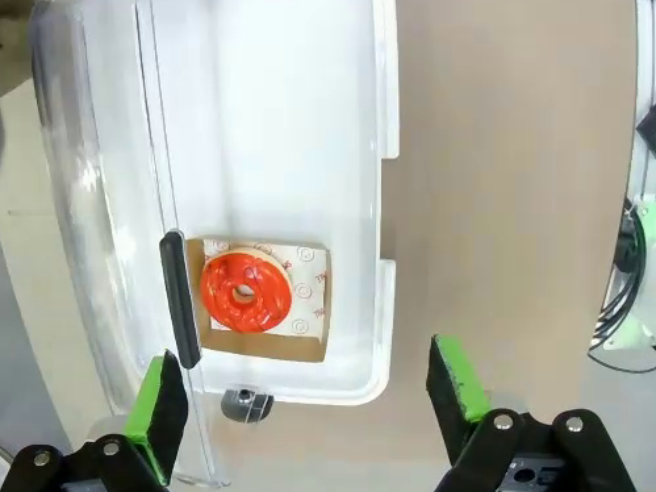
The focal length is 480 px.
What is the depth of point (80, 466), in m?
0.09
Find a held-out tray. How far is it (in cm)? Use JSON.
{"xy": [220, 104], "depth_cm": 43.5}
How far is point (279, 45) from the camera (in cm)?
40.3
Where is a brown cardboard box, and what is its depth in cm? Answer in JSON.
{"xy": [264, 345], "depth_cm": 49.4}
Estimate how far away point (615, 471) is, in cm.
6.6
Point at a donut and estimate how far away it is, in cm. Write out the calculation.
Pixel: (246, 291)
Edges: (200, 290), (289, 290)
Size in the image = 289 − 200 = 89 px
Actual size ≈ 9.0 cm
Distance from the camera = focal length × actual size / size in the image = 480 × 9.0 / 89 = 48.5 cm
